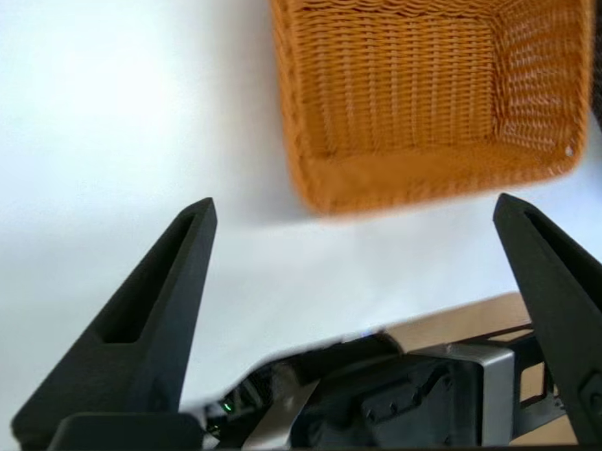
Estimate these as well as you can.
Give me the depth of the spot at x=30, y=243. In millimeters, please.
302 mm.

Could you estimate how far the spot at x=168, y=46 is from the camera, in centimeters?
31.4 cm.

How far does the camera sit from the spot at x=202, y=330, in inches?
14.0 in.

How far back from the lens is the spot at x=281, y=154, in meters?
0.357 m.

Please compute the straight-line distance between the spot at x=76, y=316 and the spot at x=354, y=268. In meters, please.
0.233 m.

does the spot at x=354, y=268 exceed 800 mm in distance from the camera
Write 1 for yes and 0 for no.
0

